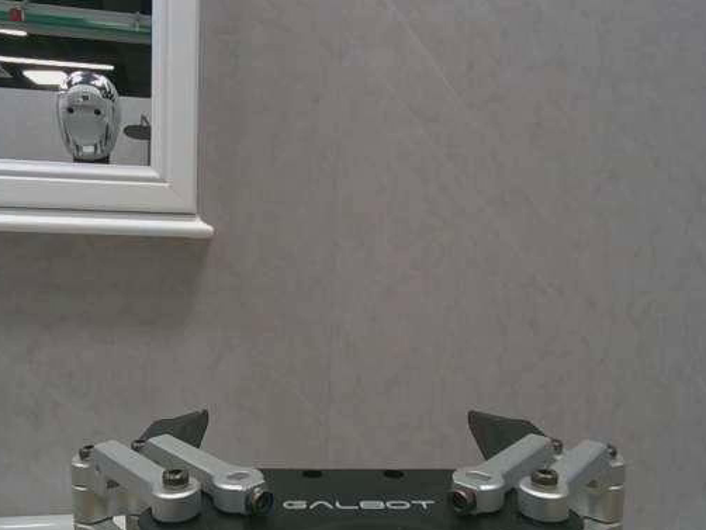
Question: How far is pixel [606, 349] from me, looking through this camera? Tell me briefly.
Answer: 871 mm from the camera.

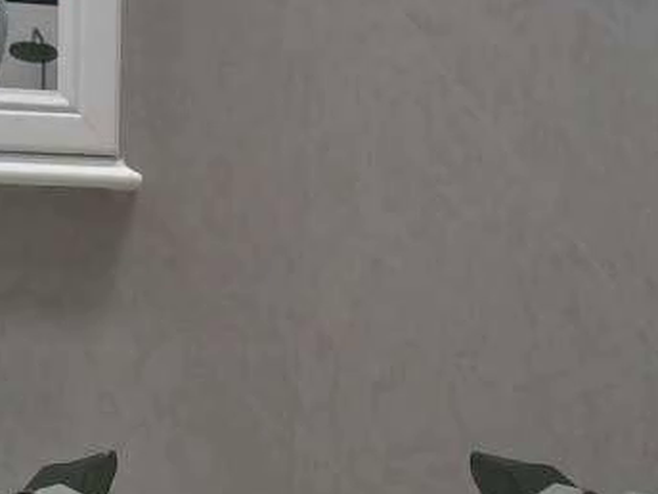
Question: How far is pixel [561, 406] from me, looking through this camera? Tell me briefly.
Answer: 850 mm from the camera.

